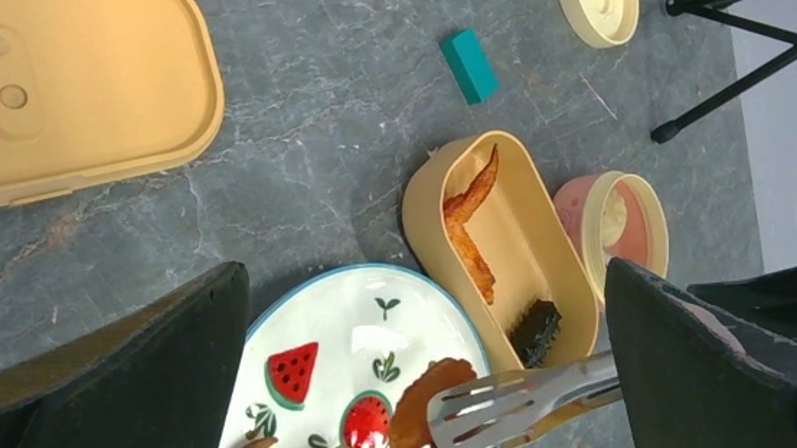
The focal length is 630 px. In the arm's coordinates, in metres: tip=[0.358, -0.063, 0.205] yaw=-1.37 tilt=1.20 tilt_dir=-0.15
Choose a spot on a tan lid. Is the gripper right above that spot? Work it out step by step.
Tan lid: pixel (16, 84)
Spot straight below the gripper: (158, 290)
Error right in the image: about -0.066 m
Error up in the image: about 0.083 m
Image right, in the arm's axes = (cos(yaw), sin(yaw)) = (cos(-1.37), sin(-1.37)) = (0.199, -0.980)
Image up, in the arm's axes = (-sin(yaw), cos(yaw)) = (0.980, 0.199)
Move = error right * image right + error up * image up = -0.066 * (0.199, -0.980) + 0.083 * (0.980, 0.199) = (0.068, 0.081) m
New position = tip + move = (0.358, -0.063) + (0.068, 0.081) = (0.426, 0.018) m
Distance to move = sqrt(0.068^2 + 0.081^2) = 0.106 m
Lined up (within 0.02 m)? 0.106 >= 0.02, so no
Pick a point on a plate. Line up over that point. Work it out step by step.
Plate: pixel (369, 321)
Spot straight below the gripper: (158, 290)
Error right in the image: about 0.123 m
Error up in the image: about -0.017 m
Image right, in the arm's axes = (cos(yaw), sin(yaw)) = (cos(-1.37), sin(-1.37)) = (0.199, -0.980)
Image up, in the arm's axes = (-sin(yaw), cos(yaw)) = (0.980, 0.199)
Move = error right * image right + error up * image up = 0.123 * (0.199, -0.980) + (-0.017) * (0.980, 0.199) = (0.008, -0.124) m
New position = tip + move = (0.358, -0.063) + (0.008, -0.124) = (0.366, -0.187) m
Distance to move = sqrt(0.008^2 + (-0.124)^2) = 0.124 m
Already lined up (within 0.02 m)? 0.124 >= 0.02, so no
